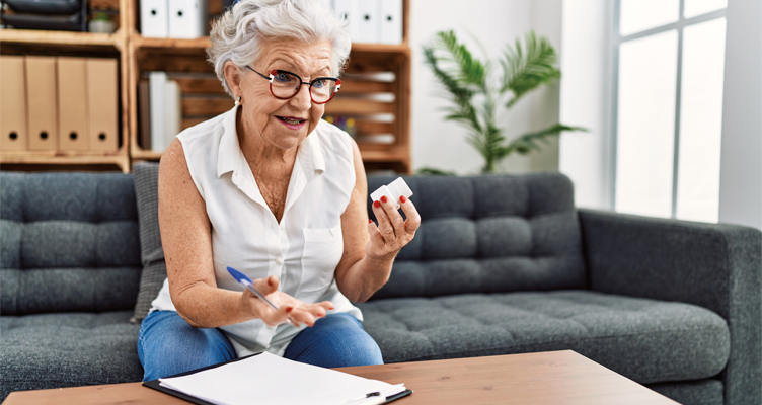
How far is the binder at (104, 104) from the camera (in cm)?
214.6
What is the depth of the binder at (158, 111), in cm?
221.3
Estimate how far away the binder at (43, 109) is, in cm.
209.4
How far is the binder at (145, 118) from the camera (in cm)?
222.5
